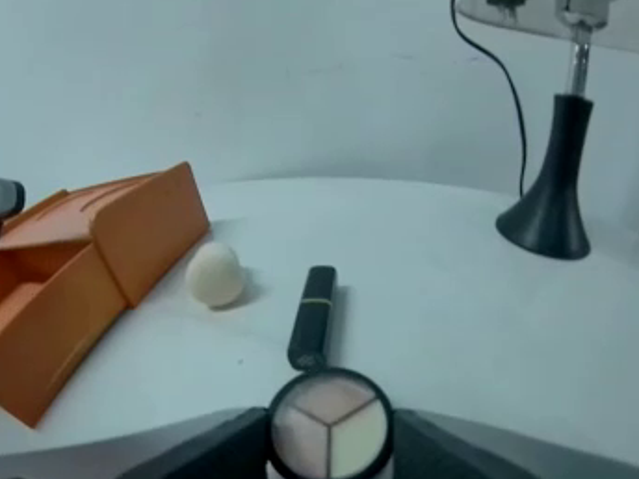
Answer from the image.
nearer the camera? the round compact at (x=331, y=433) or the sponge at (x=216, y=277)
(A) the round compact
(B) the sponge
(A)
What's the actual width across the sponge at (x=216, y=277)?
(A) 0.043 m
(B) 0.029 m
(A)
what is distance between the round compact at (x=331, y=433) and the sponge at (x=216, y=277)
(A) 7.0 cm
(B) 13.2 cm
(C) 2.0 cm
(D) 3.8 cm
(B)
